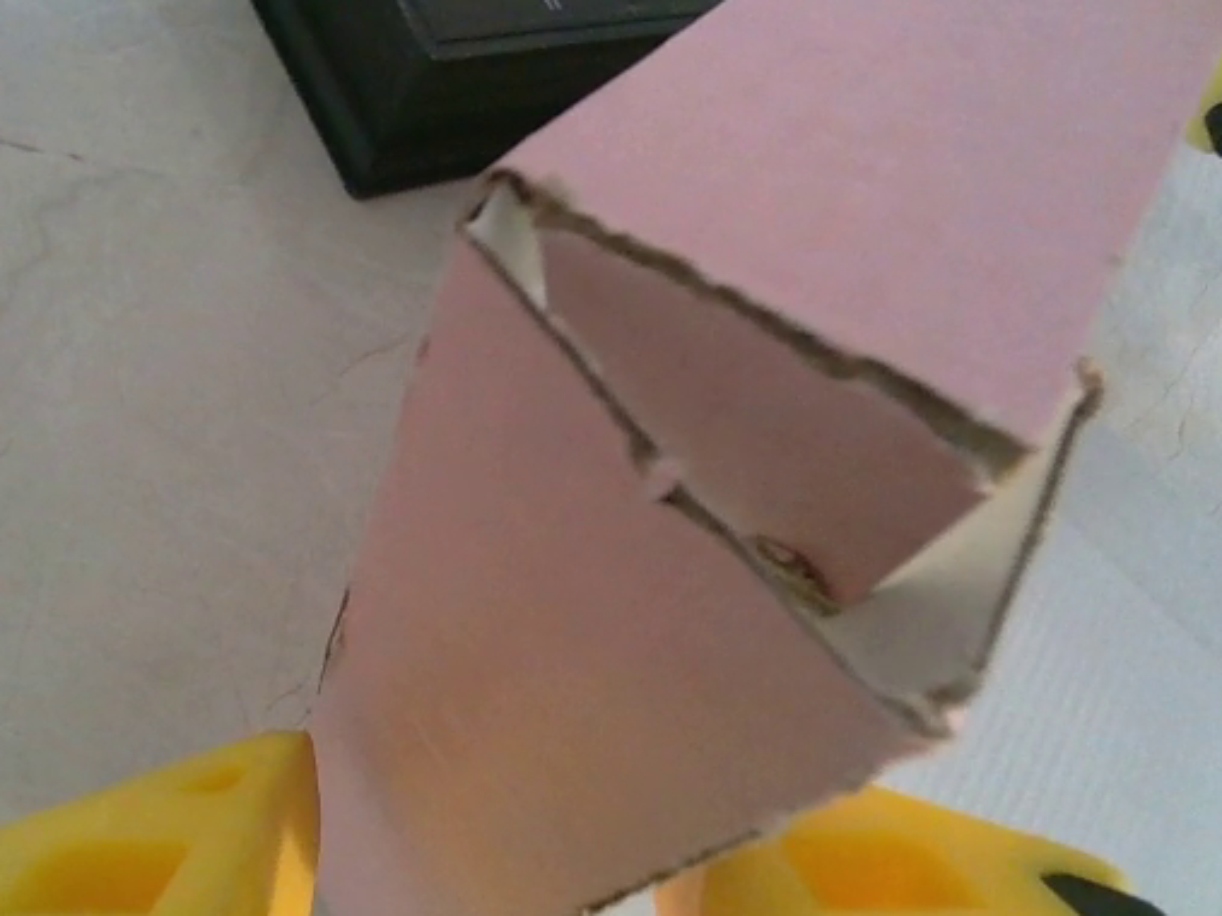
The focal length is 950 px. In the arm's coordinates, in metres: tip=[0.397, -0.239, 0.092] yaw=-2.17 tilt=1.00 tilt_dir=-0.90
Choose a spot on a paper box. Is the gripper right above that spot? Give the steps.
Paper box: at (753, 394)
Going straight down, the gripper lands at: (481, 785)
Offset right in the image: about -0.012 m (as if seen from straight overhead; perspective puts the point's pixel right of the landing spot)
Offset up in the image: about 0.012 m
Image right, in the arm's axes = (cos(yaw), sin(yaw)) = (cos(-2.17), sin(-2.17)) = (-0.564, -0.826)
Image up, in the arm's axes = (-sin(yaw), cos(yaw)) = (0.826, -0.564)
Move = offset right * image right + offset up * image up = -0.012 * (-0.564, -0.826) + 0.012 * (0.826, -0.564) = (0.017, 0.003) m
New position = tip + move = (0.397, -0.239) + (0.017, 0.003) = (0.414, -0.236) m
Length of the move = sqrt(0.017^2 + 0.003^2) = 0.017 m
Lined up (within 0.02 m)? 0.017 < 0.02, so yes
